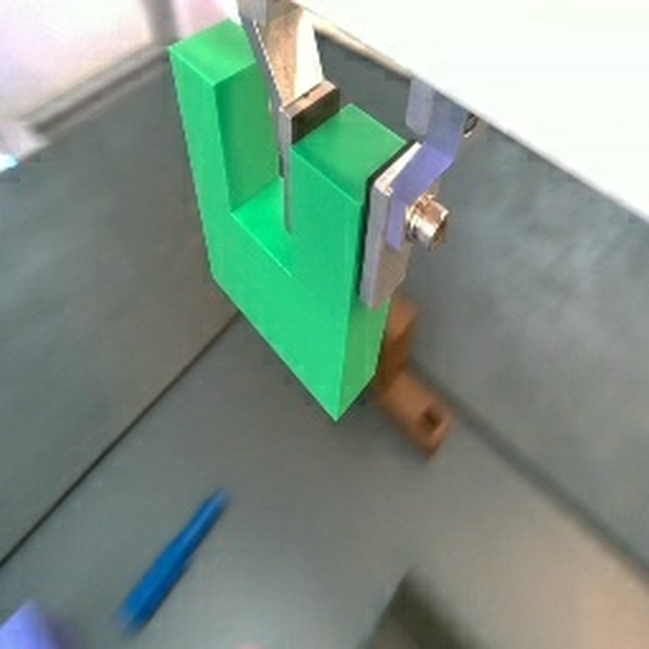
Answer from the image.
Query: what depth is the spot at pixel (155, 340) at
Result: 41.8 cm
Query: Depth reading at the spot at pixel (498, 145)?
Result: 31.7 cm
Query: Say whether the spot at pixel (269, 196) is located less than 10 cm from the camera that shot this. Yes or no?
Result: no
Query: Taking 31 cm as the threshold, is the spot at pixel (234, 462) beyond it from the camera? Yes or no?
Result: yes
